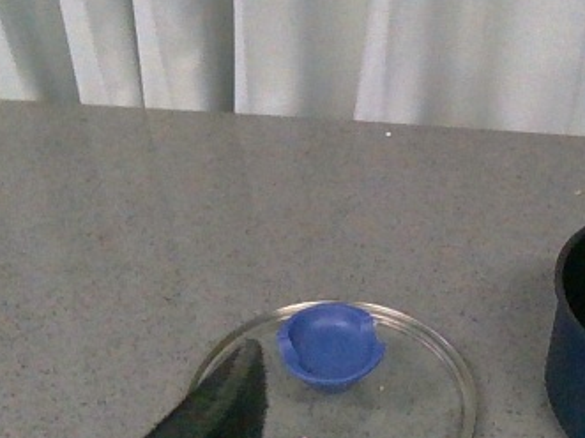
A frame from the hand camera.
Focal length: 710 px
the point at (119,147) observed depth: 0.722 m.
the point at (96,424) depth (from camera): 0.412 m.
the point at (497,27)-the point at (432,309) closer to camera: The point at (432,309).
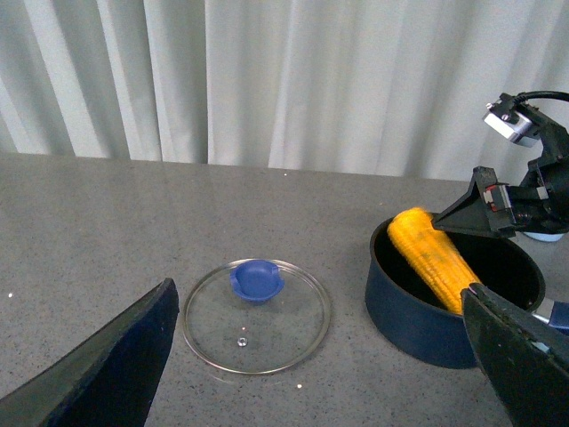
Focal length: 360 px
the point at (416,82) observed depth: 0.626 m.
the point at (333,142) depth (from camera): 0.722 m.
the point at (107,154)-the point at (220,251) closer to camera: The point at (220,251).
